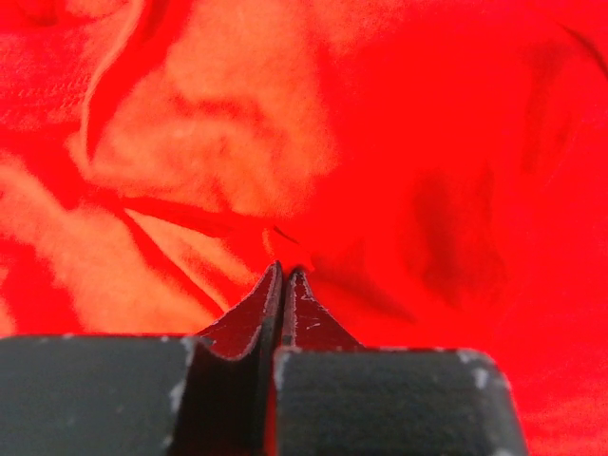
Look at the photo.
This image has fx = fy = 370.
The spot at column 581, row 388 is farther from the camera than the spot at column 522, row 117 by 0.040m.
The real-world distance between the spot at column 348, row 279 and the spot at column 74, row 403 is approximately 0.131m.
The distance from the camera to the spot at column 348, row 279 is 0.155m.
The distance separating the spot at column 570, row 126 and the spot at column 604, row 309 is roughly 0.084m.
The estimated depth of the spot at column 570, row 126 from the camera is 0.132m.
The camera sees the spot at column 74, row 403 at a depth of 0.030m.
